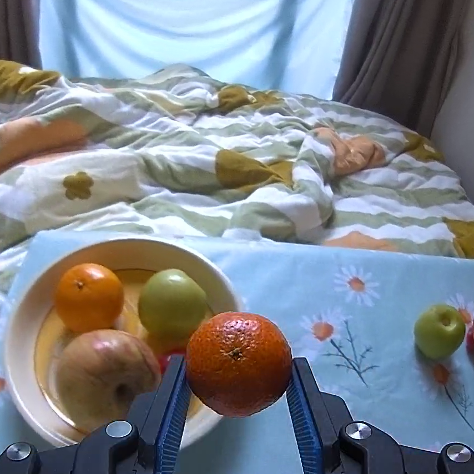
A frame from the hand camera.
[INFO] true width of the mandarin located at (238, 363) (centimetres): 3.4
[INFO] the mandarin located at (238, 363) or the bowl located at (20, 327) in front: mandarin
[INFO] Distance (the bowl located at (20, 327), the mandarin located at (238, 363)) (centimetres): 23.2
